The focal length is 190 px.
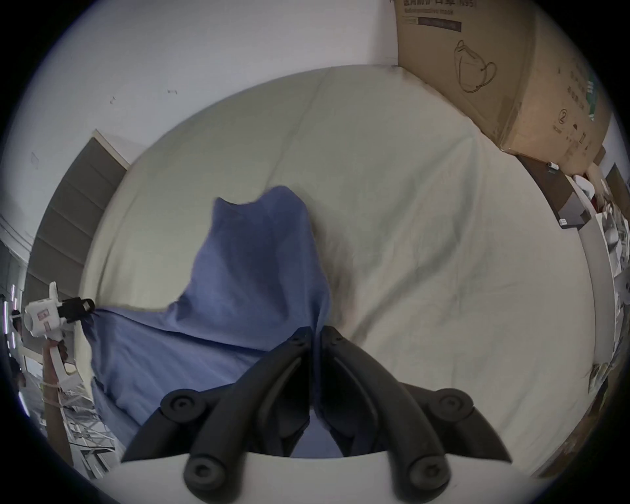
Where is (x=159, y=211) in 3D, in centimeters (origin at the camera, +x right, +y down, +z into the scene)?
(-29.8, -7.8, 27.1)

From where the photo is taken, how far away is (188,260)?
20.3 cm

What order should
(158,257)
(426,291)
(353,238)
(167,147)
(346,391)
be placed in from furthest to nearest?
1. (167,147)
2. (158,257)
3. (353,238)
4. (426,291)
5. (346,391)

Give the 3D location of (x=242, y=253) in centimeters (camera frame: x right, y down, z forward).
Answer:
(-7.3, 0.1, 17.9)

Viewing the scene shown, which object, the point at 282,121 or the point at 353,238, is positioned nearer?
the point at 353,238

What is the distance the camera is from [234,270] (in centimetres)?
17.1

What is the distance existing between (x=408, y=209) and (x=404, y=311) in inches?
3.90

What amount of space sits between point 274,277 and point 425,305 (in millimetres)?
137

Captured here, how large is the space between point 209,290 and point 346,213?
161 mm

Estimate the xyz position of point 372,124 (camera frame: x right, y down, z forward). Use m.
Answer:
(0.089, -0.199, 0.238)

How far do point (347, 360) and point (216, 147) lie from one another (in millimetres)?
417

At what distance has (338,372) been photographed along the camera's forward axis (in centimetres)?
7.2

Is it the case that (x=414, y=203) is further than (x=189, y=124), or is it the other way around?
(x=189, y=124)

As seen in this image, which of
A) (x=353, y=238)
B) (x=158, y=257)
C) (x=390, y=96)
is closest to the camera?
(x=353, y=238)

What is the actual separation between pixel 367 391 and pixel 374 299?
98mm

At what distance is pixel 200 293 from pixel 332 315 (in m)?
0.141

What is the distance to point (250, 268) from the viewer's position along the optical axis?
0.566ft

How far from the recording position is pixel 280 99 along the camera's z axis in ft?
1.153

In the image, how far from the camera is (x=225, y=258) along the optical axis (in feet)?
0.573

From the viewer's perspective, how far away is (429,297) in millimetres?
135

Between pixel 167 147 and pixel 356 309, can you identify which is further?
pixel 167 147

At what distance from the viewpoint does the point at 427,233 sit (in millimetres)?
156

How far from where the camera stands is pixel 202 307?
0.171m
